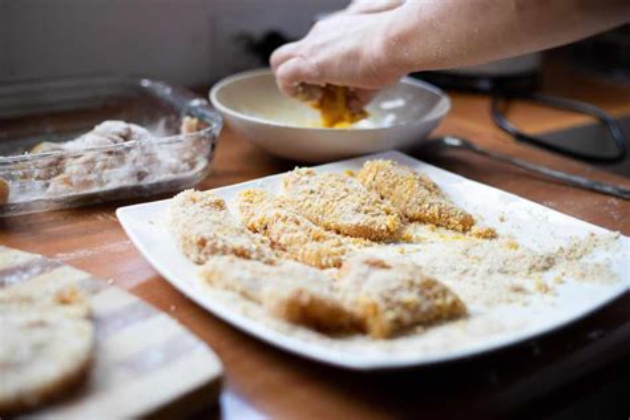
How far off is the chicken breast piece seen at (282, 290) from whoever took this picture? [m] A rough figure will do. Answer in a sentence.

The camera is 0.50 meters from the chicken breast piece seen at (282, 290).

